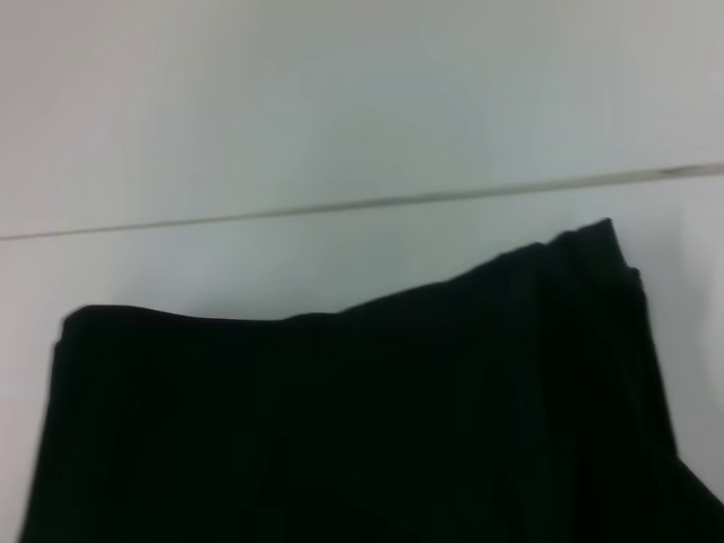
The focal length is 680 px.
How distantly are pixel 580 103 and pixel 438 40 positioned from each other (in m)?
0.102

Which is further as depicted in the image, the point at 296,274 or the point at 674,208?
the point at 296,274

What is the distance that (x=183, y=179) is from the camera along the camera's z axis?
16.56 inches

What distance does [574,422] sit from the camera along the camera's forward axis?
25.8cm

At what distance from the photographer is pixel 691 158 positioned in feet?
0.949

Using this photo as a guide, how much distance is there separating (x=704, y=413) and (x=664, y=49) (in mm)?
176

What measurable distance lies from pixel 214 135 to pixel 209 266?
0.101 meters

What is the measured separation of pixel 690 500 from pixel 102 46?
1.686 feet

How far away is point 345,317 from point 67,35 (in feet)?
1.383

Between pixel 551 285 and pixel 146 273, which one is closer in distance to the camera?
pixel 551 285

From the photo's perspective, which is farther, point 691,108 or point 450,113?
point 450,113

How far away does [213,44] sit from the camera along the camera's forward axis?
19.00 inches

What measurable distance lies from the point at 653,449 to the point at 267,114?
28.7 centimetres

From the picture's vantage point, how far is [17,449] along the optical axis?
0.365 metres

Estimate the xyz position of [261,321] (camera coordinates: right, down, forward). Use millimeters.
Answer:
(-52, 24, 335)

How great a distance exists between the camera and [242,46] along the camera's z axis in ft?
1.530

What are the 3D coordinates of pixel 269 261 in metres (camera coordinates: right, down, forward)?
(-0.052, -0.006, 0.357)

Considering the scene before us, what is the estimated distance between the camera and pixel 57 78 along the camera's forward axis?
1.808 ft

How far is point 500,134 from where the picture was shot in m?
0.338

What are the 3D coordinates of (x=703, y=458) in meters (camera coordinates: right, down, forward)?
(0.114, 0.063, 0.236)

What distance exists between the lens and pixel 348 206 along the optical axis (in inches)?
13.95
